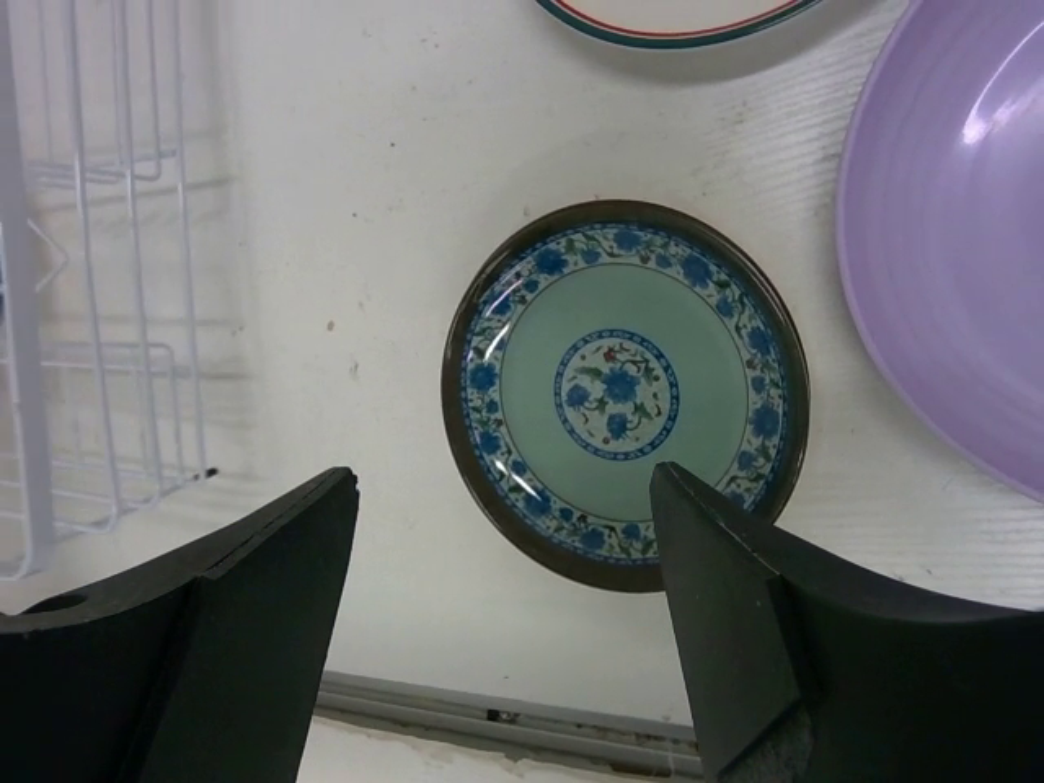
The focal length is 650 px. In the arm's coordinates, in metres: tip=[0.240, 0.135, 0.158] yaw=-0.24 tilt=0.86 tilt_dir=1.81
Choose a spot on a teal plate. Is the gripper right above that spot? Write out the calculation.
Teal plate: at (625, 392)
Where the gripper would land: (654, 407)
Gap right in the picture ≈ -0.012 m
Gap up in the picture ≈ 0.005 m
Picture right, in the arm's axes = (cos(yaw), sin(yaw)) = (cos(-0.24), sin(-0.24)) = (0.971, -0.238)
Picture up, in the arm's axes = (-sin(yaw), cos(yaw)) = (0.238, 0.971)
Move = gap right × picture right + gap up × picture up = -0.012 × (0.971, -0.238) + 0.005 × (0.238, 0.971) = (-0.010, 0.008) m
Goal = tip + move = (0.240, 0.135) + (-0.010, 0.008) = (0.230, 0.143) m
Distance to move = √((-0.010)² + 0.008²) = 0.013 m
Lined up (within 0.02 m)? 0.013 < 0.02, so yes
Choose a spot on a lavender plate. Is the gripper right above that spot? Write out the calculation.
Lavender plate: at (963, 229)
Where the gripper would land: (654, 407)
Gap right in the picture ≈ 0.100 m
Gap up in the picture ≈ 0.065 m
Picture right, in the arm's axes = (cos(yaw), sin(yaw)) = (cos(-0.24), sin(-0.24)) = (0.971, -0.238)
Picture up, in the arm's axes = (-sin(yaw), cos(yaw)) = (0.238, 0.971)
Move = gap right × picture right + gap up × picture up = 0.100 × (0.971, -0.238) + 0.065 × (0.238, 0.971) = (0.113, 0.039) m
Goal = tip + move = (0.240, 0.135) + (0.113, 0.039) = (0.353, 0.174) m
Distance to move = √(0.113² + 0.039²) = 0.120 m
Lined up (within 0.02 m)? 0.120 ≥ 0.02, so no
